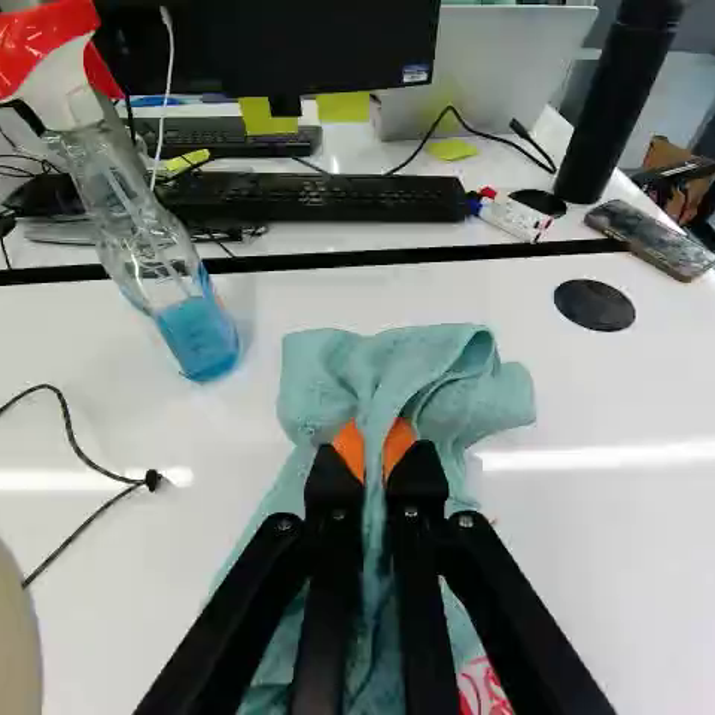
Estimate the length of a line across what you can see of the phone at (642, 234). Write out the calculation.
Physical size ≈ 16.4 cm
Edge pixels: (596, 207), (706, 271)
Size in pixels = √((706 - 596)² + (271 - 207)²) = 127 px
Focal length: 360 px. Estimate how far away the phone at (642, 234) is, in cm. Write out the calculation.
Depth = focal length · physical size / size in pixels = 360 · 16.4 / 127 = 46.5 cm
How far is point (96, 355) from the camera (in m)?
0.375
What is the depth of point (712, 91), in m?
1.631
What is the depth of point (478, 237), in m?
0.499
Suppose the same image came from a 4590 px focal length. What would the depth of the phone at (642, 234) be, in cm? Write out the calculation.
Depth = focal length · physical size / size in pixels = 4590 · 16.4 / 127 = 592.7 cm
